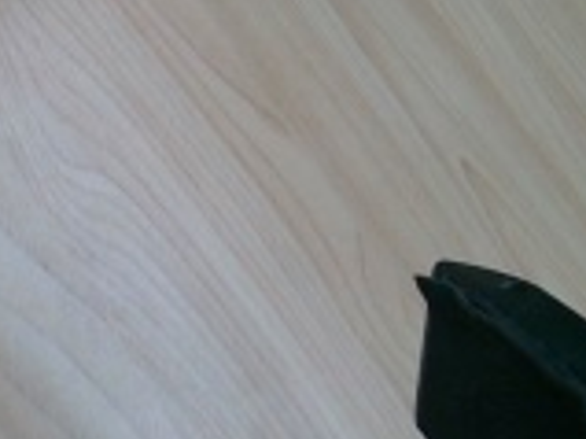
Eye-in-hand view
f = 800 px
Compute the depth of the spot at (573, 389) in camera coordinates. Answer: 7.6 cm.
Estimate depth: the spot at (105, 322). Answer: 23.0 cm.
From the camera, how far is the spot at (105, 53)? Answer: 27.2 cm.
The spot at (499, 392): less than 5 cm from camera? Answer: Nope.
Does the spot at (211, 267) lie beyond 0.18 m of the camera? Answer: Yep.
